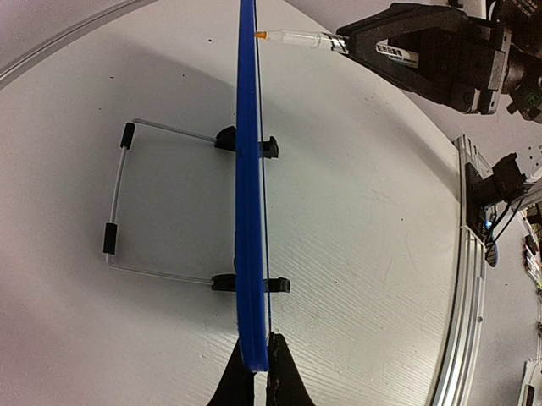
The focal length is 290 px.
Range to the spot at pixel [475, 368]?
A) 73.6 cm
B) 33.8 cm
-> B
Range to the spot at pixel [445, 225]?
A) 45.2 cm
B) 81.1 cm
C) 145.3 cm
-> A
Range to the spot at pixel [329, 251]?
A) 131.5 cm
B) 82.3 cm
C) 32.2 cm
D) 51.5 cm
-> C
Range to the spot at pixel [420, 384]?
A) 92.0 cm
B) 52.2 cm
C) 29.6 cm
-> C
